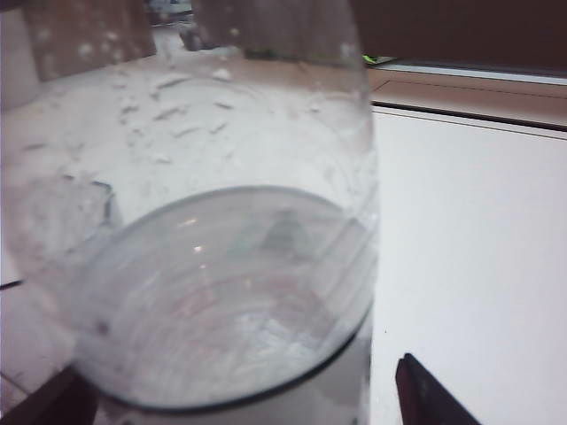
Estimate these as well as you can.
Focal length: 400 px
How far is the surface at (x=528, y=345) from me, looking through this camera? About 20.3 centimeters
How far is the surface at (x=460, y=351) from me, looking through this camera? About 20.5 centimeters
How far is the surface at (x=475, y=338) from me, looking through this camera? About 21.0 centimeters
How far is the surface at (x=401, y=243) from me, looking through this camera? About 27.9 centimeters
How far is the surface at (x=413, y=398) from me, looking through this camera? About 8.7 centimeters
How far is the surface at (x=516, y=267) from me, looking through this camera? About 24.8 centimeters
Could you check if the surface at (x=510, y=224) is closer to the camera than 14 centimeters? No
